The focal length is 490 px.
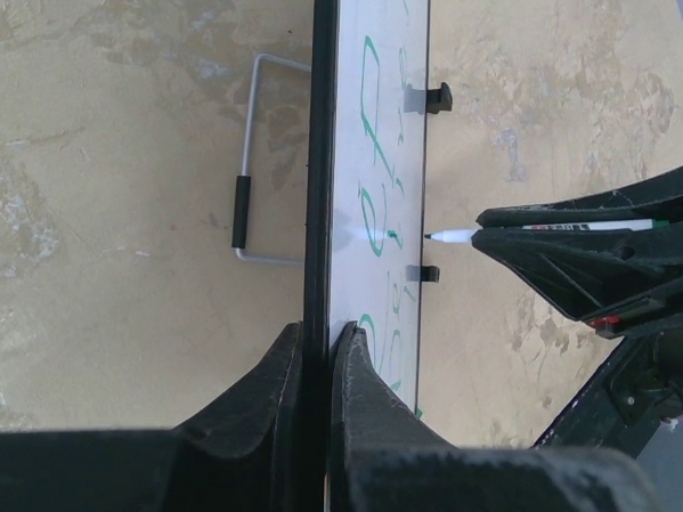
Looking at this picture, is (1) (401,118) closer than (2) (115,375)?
Yes

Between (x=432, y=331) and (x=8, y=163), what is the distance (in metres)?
0.34

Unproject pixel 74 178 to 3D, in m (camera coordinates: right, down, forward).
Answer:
(-0.171, -0.050, 0.315)

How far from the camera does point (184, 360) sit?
0.35 m

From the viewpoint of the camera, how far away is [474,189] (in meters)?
0.46

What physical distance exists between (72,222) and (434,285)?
290 mm

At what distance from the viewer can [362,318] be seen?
159 millimetres

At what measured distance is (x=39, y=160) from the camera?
306 mm

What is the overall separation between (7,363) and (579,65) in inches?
22.77

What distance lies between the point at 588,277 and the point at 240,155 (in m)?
0.25

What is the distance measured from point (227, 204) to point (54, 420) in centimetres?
18.0

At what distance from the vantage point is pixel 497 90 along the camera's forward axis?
469mm

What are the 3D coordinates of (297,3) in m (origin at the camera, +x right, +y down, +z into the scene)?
(-0.034, -0.195, 0.377)

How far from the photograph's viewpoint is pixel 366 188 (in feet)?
0.54

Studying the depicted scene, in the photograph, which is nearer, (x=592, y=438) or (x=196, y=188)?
(x=196, y=188)

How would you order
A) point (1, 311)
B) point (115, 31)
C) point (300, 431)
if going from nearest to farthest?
point (300, 431) < point (1, 311) < point (115, 31)

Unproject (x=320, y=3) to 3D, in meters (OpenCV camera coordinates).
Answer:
(-0.005, -0.063, 0.122)

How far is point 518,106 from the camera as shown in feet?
1.58

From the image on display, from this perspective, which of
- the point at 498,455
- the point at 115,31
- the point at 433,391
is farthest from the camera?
the point at 433,391

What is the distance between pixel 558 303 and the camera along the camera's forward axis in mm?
281

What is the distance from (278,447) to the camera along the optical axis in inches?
2.94

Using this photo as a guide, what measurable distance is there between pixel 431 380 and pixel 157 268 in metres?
0.26

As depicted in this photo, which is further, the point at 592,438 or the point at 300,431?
the point at 592,438
